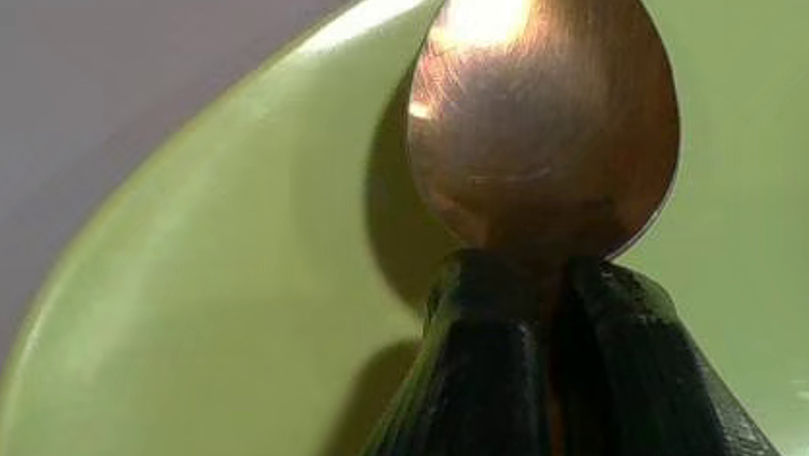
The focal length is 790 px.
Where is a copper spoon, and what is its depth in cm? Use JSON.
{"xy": [544, 94], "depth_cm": 11.7}
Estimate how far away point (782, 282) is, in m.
0.124
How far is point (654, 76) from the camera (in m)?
0.118
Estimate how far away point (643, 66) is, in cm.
11.8
